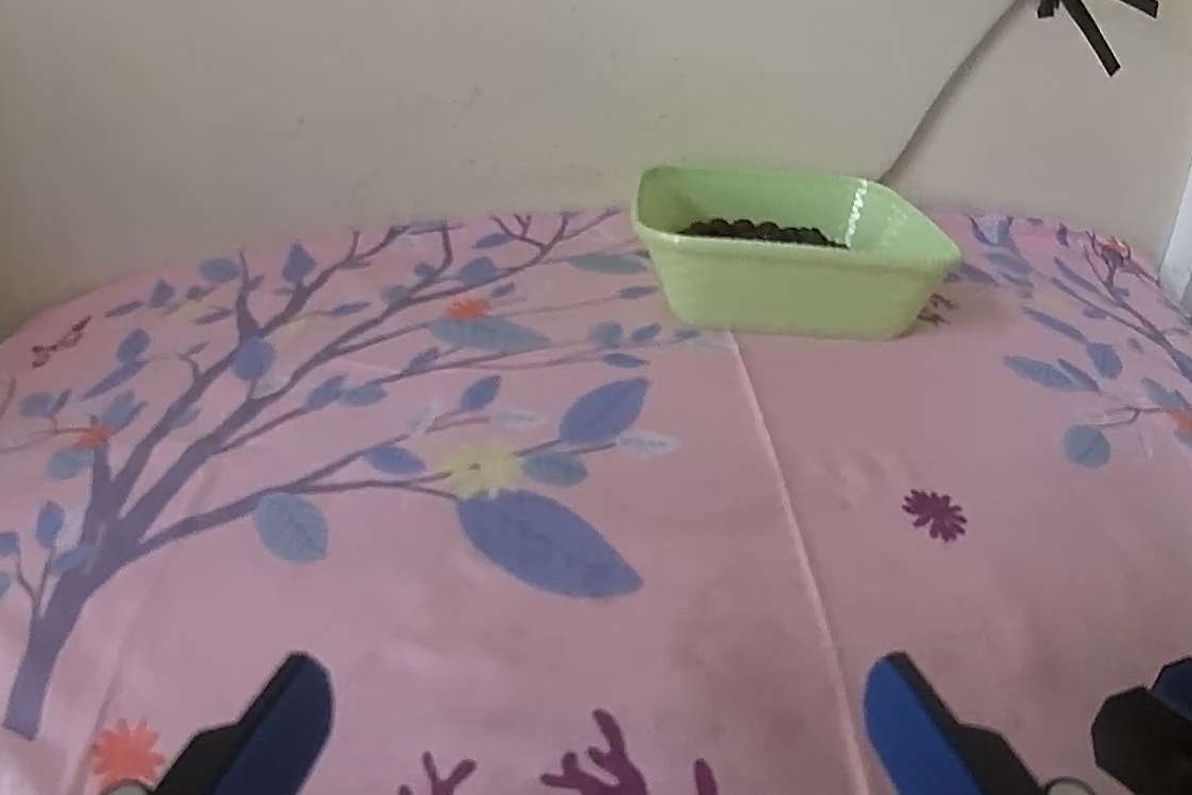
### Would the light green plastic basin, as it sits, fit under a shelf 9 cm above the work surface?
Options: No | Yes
Yes

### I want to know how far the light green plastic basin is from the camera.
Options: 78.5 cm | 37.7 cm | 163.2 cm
37.7 cm

